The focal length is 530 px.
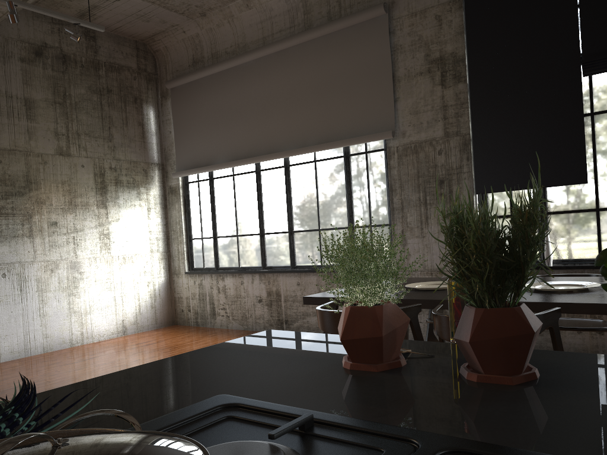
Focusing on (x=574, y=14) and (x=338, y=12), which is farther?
(x=338, y=12)

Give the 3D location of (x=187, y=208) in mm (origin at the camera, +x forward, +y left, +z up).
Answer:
(9676, 2134, 656)

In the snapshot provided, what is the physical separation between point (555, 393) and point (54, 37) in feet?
30.6

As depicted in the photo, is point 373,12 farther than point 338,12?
No

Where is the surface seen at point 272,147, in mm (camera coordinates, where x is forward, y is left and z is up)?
(8221, 487, 1522)

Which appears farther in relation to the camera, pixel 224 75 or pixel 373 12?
pixel 224 75

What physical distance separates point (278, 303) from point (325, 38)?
4.04 metres

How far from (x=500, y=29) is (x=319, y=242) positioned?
3.71m

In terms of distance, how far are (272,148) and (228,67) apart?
164cm

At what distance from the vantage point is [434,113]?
665cm

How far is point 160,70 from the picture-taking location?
9.82 metres

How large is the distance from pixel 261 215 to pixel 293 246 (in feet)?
2.69

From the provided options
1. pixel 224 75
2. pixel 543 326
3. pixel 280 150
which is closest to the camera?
pixel 543 326

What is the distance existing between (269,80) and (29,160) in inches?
150

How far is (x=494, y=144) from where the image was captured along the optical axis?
6236 millimetres

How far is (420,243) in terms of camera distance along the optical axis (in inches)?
270

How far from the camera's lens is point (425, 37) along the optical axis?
6666 mm

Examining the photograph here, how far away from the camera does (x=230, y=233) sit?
9.08 m

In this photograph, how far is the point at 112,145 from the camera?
29.6 feet

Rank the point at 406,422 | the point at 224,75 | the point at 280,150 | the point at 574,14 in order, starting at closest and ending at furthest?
the point at 406,422, the point at 574,14, the point at 280,150, the point at 224,75

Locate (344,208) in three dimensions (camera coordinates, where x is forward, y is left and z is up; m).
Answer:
(7.65, -0.60, 0.53)

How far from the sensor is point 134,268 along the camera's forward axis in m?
9.27

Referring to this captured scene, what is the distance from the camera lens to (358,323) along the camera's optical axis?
971 mm
